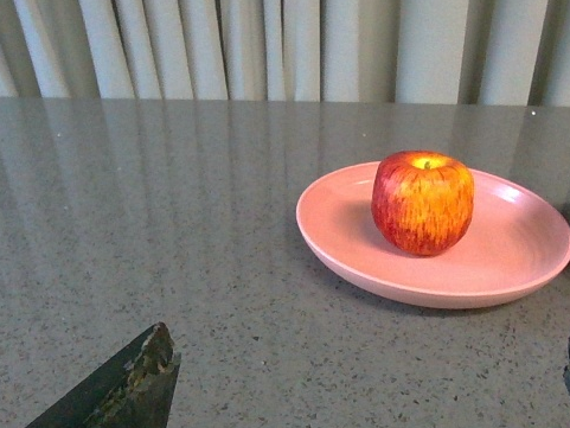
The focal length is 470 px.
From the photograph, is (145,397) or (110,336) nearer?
(145,397)

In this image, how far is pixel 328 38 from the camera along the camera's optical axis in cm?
68.1

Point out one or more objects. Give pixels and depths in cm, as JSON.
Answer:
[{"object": "apple", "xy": [422, 203], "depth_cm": 29.5}, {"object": "plate", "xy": [510, 264], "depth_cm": 31.7}]

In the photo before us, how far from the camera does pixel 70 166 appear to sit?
1.663 ft

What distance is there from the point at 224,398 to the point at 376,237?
0.172 metres

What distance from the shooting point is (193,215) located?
0.404 m

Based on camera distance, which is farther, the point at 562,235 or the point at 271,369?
the point at 562,235

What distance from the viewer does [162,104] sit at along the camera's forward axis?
0.700 meters

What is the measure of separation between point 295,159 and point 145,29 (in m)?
0.339

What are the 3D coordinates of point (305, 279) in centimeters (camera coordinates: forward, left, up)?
(31.6, -1.4, -4.4)

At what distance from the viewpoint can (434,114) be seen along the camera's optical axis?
65.9 cm

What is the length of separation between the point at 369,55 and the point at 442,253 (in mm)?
459

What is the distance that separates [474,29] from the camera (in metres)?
0.681

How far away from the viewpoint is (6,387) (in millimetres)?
244

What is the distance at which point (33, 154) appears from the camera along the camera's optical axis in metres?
0.541

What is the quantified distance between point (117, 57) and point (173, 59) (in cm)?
8.3

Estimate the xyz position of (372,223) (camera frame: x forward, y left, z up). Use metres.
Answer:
(0.370, -0.069, -0.008)

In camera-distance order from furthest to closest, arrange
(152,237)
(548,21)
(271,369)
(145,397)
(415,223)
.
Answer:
(548,21) > (152,237) > (415,223) > (271,369) > (145,397)
